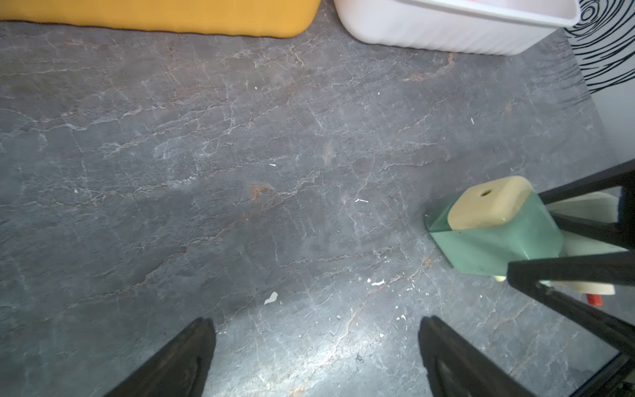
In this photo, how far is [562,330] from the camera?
0.270m

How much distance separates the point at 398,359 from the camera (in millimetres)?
198

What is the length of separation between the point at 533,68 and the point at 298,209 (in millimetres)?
471

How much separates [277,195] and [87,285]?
0.453 ft

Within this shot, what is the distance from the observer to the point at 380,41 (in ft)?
0.833

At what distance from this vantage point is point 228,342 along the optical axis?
161mm

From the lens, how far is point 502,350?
23.6 centimetres

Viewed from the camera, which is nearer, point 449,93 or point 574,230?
point 574,230

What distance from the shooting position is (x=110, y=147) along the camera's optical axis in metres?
0.163

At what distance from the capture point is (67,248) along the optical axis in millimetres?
144

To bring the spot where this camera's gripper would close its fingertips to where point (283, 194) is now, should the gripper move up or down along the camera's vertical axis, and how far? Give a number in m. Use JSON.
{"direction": "up", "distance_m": 0.055}

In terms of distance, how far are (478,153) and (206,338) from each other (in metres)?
0.341

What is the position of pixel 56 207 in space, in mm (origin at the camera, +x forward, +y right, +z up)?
(147, -172, -4)

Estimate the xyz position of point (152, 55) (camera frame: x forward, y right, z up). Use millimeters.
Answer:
(185, -136, 114)

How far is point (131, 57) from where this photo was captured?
18.0cm

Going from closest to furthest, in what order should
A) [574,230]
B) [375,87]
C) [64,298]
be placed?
[64,298] → [574,230] → [375,87]

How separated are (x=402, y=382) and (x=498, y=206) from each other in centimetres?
16.2

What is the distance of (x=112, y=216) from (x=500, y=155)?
42.4 cm

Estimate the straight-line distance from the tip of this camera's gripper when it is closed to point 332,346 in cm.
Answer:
10.9

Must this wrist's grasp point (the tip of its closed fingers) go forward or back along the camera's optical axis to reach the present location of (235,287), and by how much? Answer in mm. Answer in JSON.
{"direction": "forward", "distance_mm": 75}

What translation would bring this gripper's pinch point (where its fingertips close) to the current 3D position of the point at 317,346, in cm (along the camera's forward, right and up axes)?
(8.4, 0.1, -6.0)

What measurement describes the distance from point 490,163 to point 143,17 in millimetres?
389

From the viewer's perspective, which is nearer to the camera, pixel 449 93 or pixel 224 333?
pixel 224 333

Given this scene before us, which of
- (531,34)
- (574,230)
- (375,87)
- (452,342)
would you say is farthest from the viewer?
(531,34)

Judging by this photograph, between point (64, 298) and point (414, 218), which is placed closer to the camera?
point (64, 298)

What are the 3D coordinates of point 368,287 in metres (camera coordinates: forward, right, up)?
(0.204, 0.049, -0.074)

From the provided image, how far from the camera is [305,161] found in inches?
8.24
